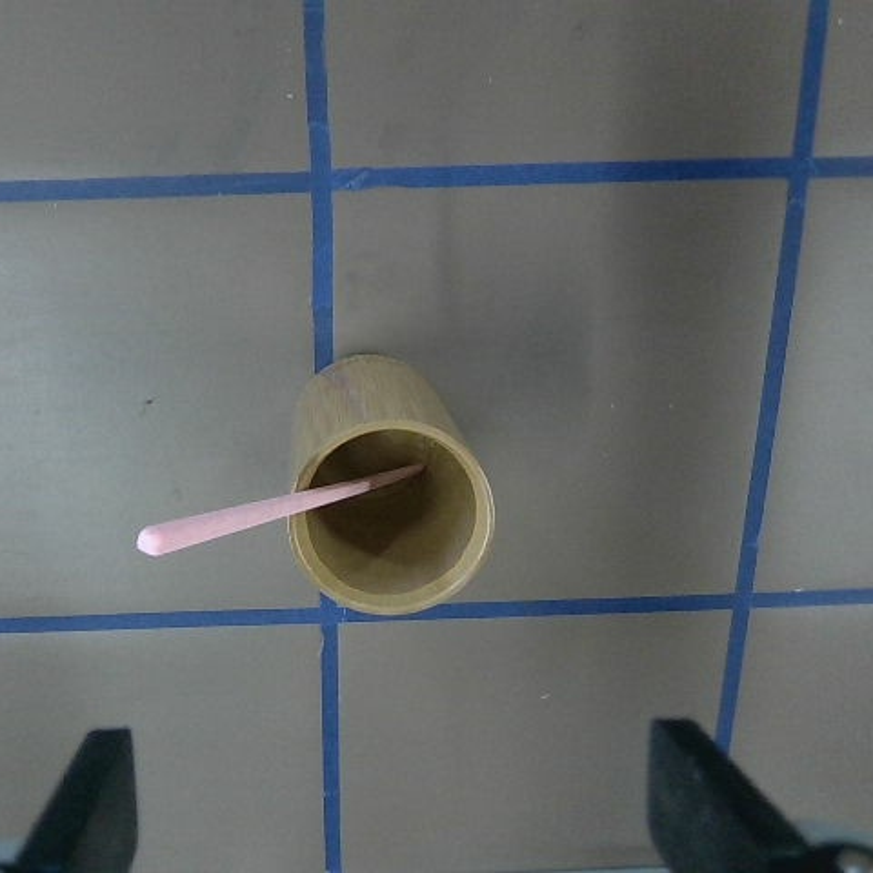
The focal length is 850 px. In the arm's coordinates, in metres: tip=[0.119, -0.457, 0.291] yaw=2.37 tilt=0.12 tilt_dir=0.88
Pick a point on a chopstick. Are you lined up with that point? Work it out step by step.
Chopstick: pixel (264, 513)
Where the gripper would land: (340, 418)
Error right in the image ≈ -0.031 m
Error up in the image ≈ 0.002 m
Image right, in the arm's axes = (cos(yaw), sin(yaw)) = (cos(2.37), sin(2.37)) = (-0.717, 0.697)
Image up, in the arm's axes = (-sin(yaw), cos(yaw)) = (-0.697, -0.717)
Move = error right · image right + error up · image up = -0.031 · (-0.717, 0.697) + 0.002 · (-0.697, -0.717) = (0.021, -0.023) m
New position = tip + move = (0.119, -0.457) + (0.021, -0.023) = (0.140, -0.480) m
Length of the move = √(0.021² + (-0.023)²) = 0.031 m
Lined up (within 0.02 m)? 0.031 ≥ 0.02, so no
